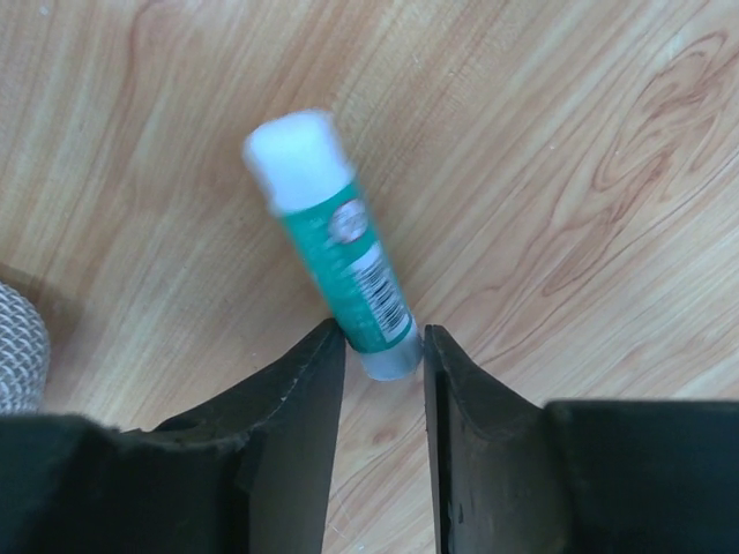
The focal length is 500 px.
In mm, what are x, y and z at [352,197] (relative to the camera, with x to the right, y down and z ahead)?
(-4, -18, 113)

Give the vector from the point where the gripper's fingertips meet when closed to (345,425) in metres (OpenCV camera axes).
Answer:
(-0.012, 0.036, 0.031)

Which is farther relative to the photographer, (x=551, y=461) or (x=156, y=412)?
(x=156, y=412)

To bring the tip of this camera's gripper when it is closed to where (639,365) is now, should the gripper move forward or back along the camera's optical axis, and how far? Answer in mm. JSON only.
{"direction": "forward", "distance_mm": 34}

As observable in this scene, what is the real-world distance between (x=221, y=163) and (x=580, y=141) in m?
0.091

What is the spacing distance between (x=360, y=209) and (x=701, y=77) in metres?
0.093

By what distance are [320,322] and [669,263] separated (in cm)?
11.4

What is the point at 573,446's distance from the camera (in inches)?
1.24

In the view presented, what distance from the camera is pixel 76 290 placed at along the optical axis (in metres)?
0.133

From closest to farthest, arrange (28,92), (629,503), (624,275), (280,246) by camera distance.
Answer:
(629,503), (28,92), (280,246), (624,275)

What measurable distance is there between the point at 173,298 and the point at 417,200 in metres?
0.071

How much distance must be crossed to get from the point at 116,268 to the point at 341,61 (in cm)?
7.7

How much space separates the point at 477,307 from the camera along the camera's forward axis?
0.155m

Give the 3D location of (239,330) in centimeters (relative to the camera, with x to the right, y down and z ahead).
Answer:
(-3.8, 1.6, 14.8)

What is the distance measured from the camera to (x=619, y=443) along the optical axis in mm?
31

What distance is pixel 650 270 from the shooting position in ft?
0.510

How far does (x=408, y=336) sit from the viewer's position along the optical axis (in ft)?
0.457

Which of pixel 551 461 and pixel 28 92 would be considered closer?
pixel 551 461

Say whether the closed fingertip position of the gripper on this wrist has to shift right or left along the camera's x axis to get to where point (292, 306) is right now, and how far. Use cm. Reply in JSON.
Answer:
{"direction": "left", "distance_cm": 2.6}

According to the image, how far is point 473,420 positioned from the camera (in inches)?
2.93

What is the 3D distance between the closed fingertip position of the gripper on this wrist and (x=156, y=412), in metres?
0.078

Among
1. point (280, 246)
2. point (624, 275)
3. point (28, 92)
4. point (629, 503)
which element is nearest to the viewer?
point (629, 503)

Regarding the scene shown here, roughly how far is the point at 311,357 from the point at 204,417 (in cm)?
3.6

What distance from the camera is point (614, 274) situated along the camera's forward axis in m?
0.154

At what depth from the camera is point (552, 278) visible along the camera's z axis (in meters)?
0.152

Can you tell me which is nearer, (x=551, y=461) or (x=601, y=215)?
(x=551, y=461)

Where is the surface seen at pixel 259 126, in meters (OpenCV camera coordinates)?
(-0.025, -0.034, 0.114)
